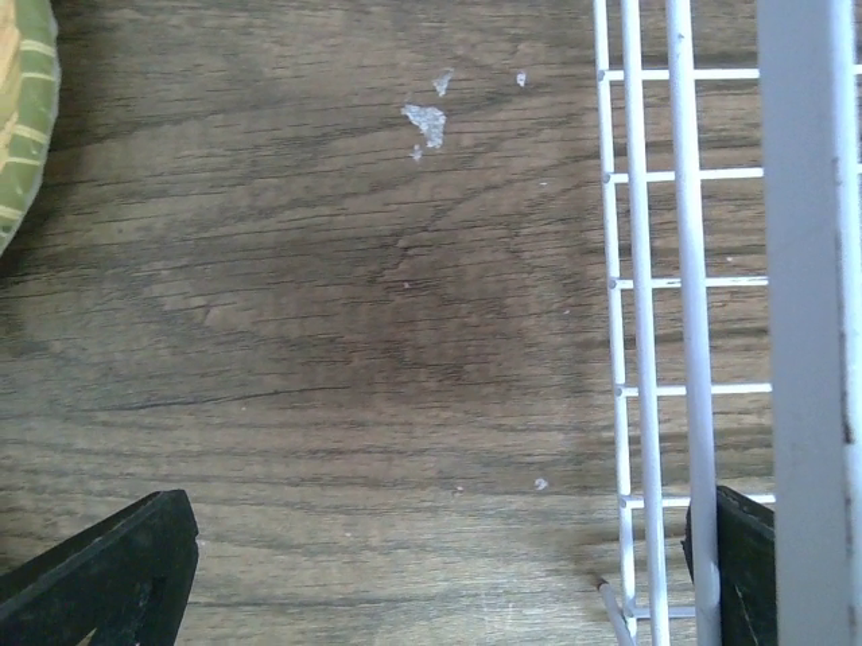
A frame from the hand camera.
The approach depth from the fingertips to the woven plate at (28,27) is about 8cm.
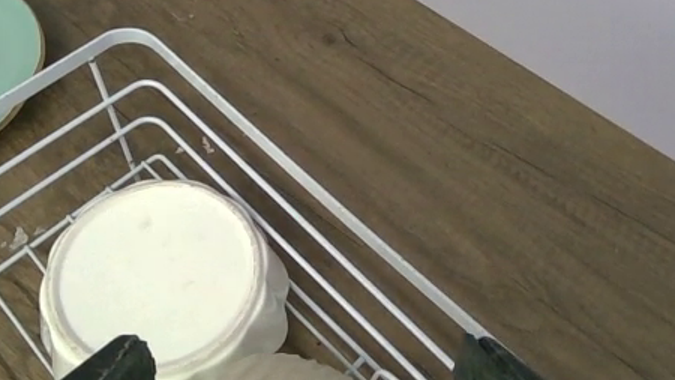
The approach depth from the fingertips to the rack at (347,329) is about 21cm.
